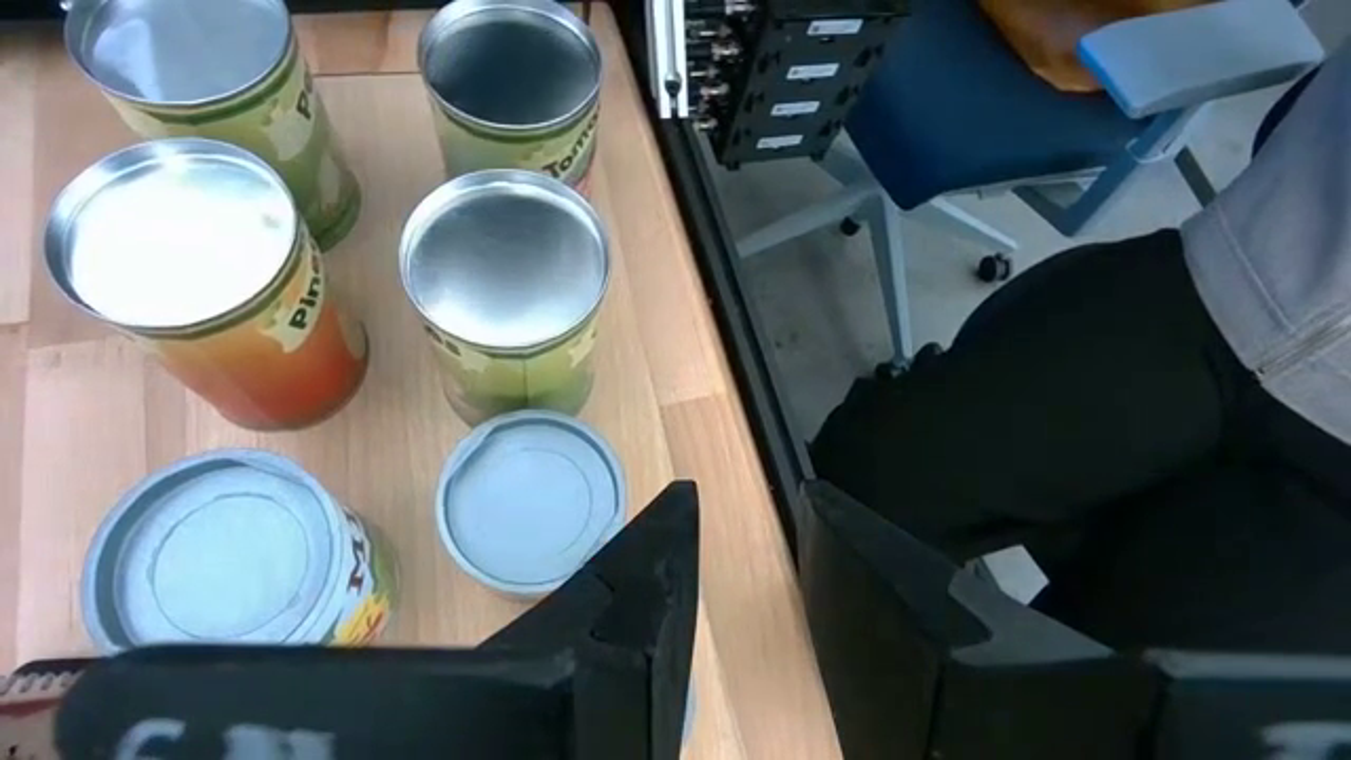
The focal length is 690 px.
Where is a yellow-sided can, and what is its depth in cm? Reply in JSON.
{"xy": [509, 51], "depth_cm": 25.3}
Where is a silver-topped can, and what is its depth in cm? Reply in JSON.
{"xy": [503, 250], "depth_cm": 22.2}
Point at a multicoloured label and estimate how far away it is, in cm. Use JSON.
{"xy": [269, 119], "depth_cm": 24.0}
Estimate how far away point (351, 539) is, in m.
0.207
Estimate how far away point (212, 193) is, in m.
0.216
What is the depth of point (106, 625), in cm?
17.7
